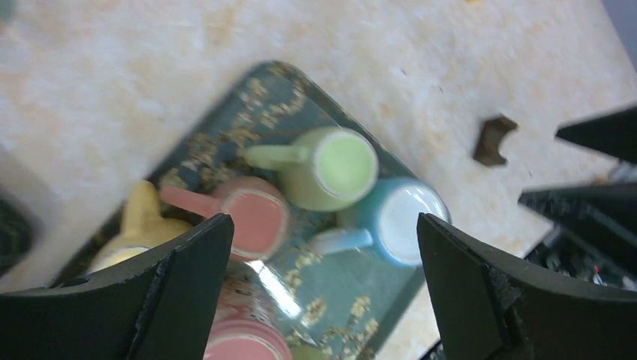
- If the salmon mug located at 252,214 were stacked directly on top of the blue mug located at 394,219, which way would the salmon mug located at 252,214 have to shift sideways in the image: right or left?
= right
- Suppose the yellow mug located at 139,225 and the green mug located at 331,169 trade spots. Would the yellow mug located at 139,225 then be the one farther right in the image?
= yes
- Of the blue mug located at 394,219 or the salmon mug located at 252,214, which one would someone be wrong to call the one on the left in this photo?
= the blue mug
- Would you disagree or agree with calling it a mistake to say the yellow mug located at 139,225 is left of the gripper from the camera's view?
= disagree
